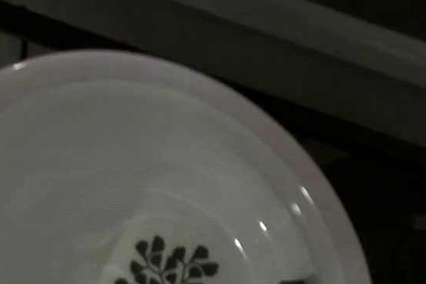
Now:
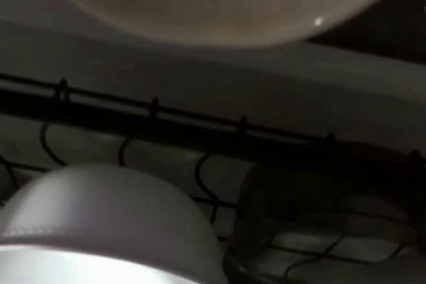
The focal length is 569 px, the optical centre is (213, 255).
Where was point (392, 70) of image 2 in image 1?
out of view
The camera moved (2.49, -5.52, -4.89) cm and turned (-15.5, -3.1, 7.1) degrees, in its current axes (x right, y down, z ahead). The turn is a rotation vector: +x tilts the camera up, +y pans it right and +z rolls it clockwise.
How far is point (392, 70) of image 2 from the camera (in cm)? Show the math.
Match in image 1: out of view, so can't triangulate
Estimated depth: about 22.3 cm
